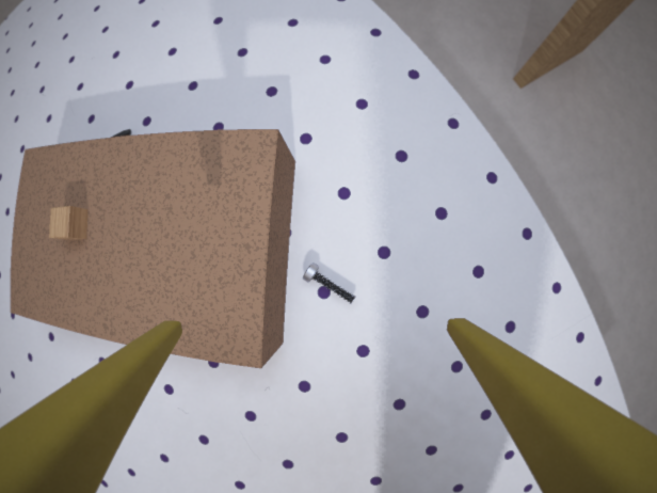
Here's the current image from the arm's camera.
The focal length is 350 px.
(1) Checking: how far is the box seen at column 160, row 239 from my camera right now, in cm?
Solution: I'd say 20.5 cm.
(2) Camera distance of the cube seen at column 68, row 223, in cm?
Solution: It's 18.9 cm away.
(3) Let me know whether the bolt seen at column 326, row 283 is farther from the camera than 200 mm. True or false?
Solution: true
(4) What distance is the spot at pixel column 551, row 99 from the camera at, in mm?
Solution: Approximately 1177 mm.
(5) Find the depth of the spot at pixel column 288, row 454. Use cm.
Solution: 26.3 cm.
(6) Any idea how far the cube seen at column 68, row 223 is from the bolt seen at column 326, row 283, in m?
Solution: Close to 0.190 m.
